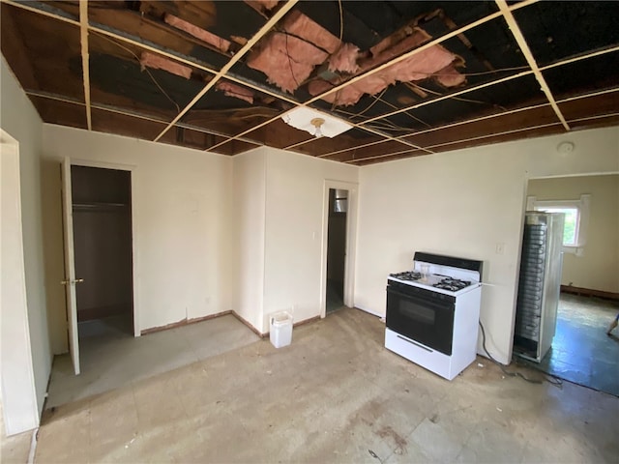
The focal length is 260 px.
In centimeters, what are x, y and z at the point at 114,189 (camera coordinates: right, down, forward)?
(-284, -61, 379)

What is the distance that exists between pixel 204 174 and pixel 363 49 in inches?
113

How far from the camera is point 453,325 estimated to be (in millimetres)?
2506

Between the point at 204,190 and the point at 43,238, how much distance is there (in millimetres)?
1703

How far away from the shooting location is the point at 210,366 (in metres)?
2.68

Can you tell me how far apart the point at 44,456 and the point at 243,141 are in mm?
3105

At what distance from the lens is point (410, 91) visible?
1.77 m

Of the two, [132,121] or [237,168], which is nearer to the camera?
[132,121]

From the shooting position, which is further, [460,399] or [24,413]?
[460,399]

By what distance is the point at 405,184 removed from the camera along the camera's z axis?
365 centimetres

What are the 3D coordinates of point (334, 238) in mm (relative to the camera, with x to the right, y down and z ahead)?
(548, 140, 5773)

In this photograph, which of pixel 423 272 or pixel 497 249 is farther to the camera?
pixel 423 272

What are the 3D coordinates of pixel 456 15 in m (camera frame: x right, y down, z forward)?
(0.63, -0.93, 1.12)

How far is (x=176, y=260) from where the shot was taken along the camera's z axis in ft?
11.4

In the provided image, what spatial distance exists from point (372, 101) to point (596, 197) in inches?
243

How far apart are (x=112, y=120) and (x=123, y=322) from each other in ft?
8.77

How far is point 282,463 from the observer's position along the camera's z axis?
66.3 inches

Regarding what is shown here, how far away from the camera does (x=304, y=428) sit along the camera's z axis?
77.1 inches

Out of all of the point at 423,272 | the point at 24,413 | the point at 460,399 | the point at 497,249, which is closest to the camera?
the point at 24,413

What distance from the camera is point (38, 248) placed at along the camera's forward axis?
226 cm

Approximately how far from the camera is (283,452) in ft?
5.77

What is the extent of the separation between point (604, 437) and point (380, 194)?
10.2 ft

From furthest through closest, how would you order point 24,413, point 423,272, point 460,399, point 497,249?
point 423,272, point 497,249, point 460,399, point 24,413
